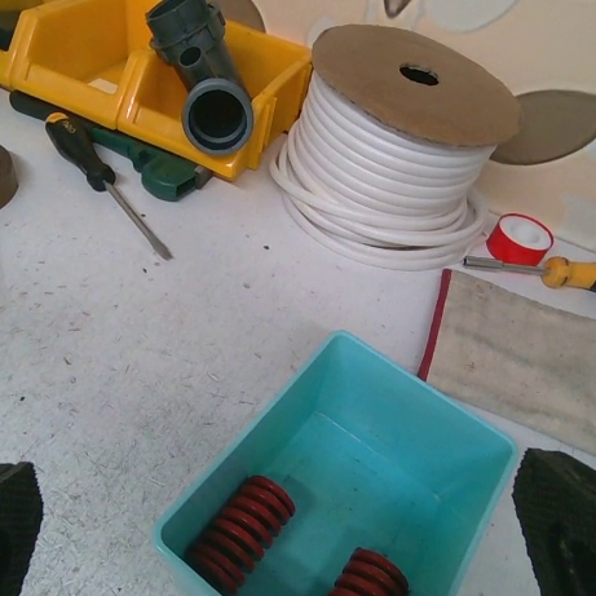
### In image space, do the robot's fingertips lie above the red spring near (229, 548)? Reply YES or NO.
YES

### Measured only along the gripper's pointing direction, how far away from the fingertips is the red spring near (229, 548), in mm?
83 millimeters

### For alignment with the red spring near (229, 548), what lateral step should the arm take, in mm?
left: 18 millimeters

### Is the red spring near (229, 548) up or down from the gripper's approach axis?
down

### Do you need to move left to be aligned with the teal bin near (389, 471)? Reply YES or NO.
NO

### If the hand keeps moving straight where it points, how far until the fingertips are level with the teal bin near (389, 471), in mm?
152 millimeters

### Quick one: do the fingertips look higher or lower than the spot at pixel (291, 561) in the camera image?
higher

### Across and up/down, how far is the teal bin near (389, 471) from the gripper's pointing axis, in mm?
right: 71 millimeters; down: 147 millimeters

